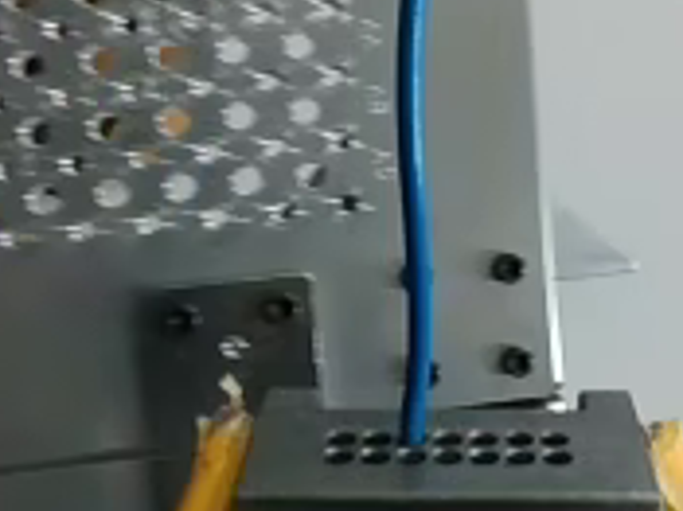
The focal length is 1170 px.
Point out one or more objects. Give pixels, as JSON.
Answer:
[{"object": "connector", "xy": [446, 477]}]

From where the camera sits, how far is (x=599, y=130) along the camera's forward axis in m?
0.391

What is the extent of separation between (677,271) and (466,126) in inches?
3.66

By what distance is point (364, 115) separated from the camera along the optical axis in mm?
365

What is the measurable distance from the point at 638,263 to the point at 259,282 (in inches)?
5.13

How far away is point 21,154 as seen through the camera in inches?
14.21

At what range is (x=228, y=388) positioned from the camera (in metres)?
0.361

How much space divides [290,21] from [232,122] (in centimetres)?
3.6

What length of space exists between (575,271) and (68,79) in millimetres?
173

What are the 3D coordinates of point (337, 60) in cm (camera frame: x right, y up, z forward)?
(-0.1, 6.0, 36.4)

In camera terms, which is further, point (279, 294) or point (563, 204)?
point (563, 204)

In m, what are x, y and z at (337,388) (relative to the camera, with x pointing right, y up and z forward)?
(-0.001, -0.042, 0.367)

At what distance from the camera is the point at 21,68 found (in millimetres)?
361

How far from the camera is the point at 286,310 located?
361 millimetres

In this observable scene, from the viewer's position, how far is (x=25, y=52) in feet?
1.182

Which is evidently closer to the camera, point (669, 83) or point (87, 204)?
point (87, 204)

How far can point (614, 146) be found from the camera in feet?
1.286

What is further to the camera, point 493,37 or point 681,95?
point 681,95
